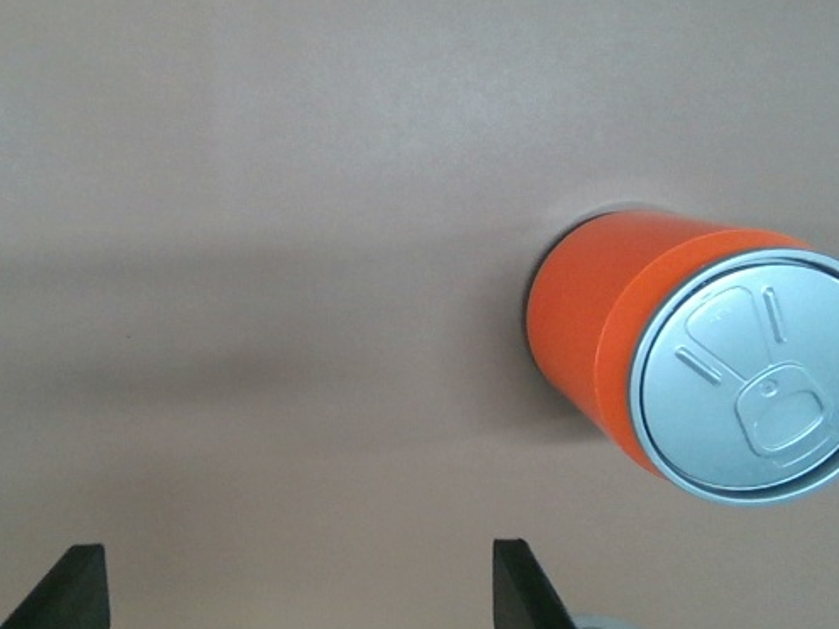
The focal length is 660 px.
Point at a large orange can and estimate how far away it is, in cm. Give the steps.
Pixel: (714, 344)
Opposite edges: (683, 486), (728, 226)
Size in the image = √((728 - 683)² + (486 - 226)²) = 264 px
Physical size ≈ 16.7 cm
Depth = focal length × physical size / size in the image = 660 × 16.7 / 264 = 41.8 cm
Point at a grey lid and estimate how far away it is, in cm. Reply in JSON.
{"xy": [755, 398], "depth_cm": 39.7}
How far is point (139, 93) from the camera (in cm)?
55.1
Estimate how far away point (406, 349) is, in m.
0.601
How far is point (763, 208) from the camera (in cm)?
57.3
